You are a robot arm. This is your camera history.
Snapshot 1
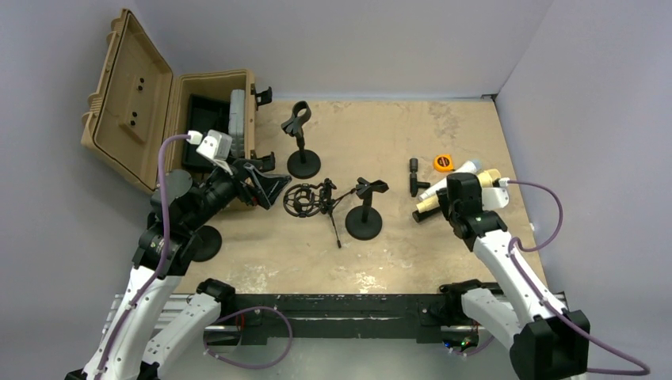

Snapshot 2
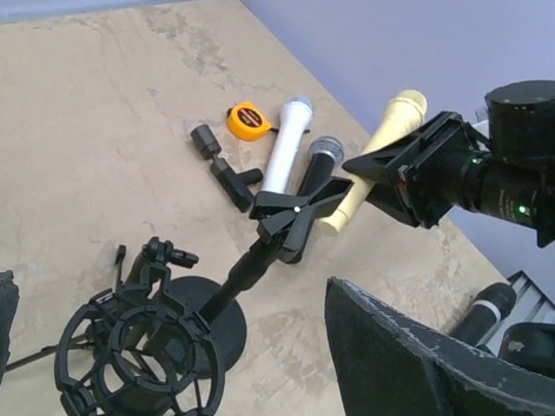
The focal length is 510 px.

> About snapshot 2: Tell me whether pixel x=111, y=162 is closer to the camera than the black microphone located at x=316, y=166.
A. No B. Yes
B
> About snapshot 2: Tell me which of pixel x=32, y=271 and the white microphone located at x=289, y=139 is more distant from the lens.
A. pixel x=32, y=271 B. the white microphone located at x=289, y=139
B
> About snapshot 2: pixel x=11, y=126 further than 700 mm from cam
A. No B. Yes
A
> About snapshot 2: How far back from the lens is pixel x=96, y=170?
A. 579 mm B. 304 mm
A
